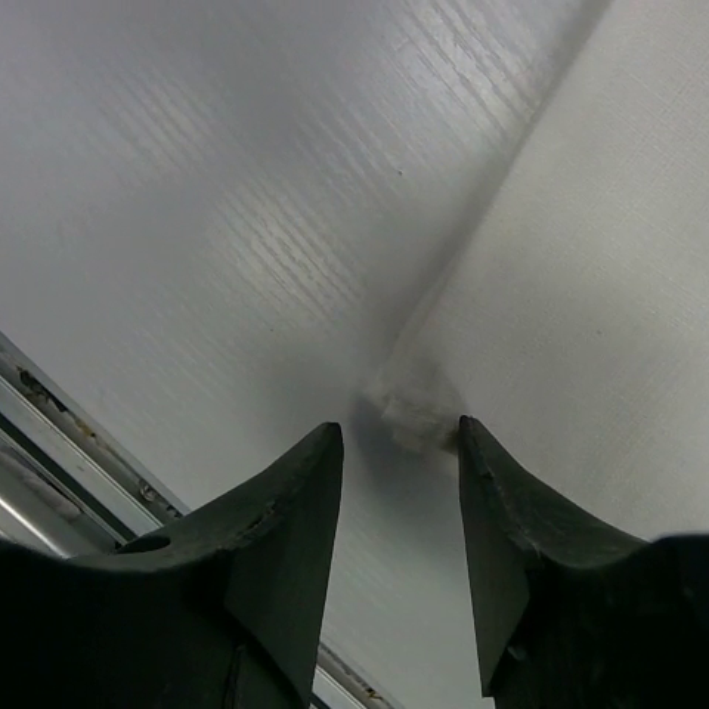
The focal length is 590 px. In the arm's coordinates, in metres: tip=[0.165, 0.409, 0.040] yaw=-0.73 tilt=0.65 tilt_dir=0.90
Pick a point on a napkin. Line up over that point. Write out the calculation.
Napkin: at (683, 250)
Spot straight below the gripper: (402, 420)
Error right in the picture ≈ 0.070 m
Error up in the picture ≈ 0.045 m
Picture right, in the arm's axes = (cos(yaw), sin(yaw)) = (cos(-0.73), sin(-0.73)) = (0.745, -0.667)
Picture up, in the arm's axes = (-sin(yaw), cos(yaw)) = (0.667, 0.745)
Move = error right × picture right + error up × picture up = 0.070 × (0.745, -0.667) + 0.045 × (0.667, 0.745) = (0.082, -0.013) m
New position = tip + move = (0.165, 0.409) + (0.082, -0.013) = (0.247, 0.396) m
Distance to move = √(0.082² + (-0.013)²) = 0.083 m
Lined up to begin with (within 0.02 m)? 0.083 ≥ 0.02, so no
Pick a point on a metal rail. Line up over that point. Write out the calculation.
Metal rail: at (33, 429)
Spot straight below the gripper: (402, 420)
Error right in the picture ≈ -0.106 m
Error up in the picture ≈ -0.003 m
Picture right, in the arm's axes = (cos(yaw), sin(yaw)) = (cos(-0.73), sin(-0.73)) = (0.745, -0.667)
Picture up, in the arm's axes = (-sin(yaw), cos(yaw)) = (0.667, 0.745)
Move = error right × picture right + error up × picture up = -0.106 × (0.745, -0.667) + (-0.003) × (0.667, 0.745) = (-0.081, 0.068) m
New position = tip + move = (0.165, 0.409) + (-0.081, 0.068) = (0.084, 0.477) m
Distance to move = √((-0.081)² + 0.068²) = 0.106 m
Lined up to begin with (within 0.02 m)? 0.106 ≥ 0.02, so no
